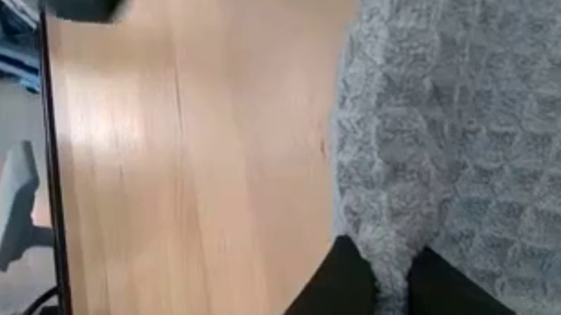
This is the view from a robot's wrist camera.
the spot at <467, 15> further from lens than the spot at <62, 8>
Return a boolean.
False
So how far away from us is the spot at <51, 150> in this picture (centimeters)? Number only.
50.8
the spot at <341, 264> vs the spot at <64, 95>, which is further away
spot at <64, 95>
